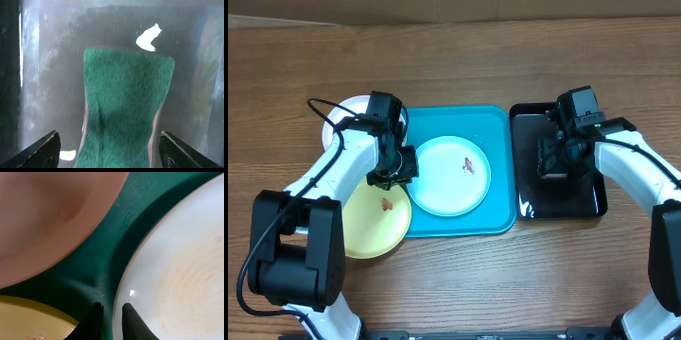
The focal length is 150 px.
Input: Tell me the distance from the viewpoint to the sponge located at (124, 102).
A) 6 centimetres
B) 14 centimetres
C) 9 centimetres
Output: C
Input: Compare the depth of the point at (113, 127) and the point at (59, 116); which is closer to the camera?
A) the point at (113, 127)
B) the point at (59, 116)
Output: A
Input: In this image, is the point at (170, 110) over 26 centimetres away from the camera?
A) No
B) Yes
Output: A
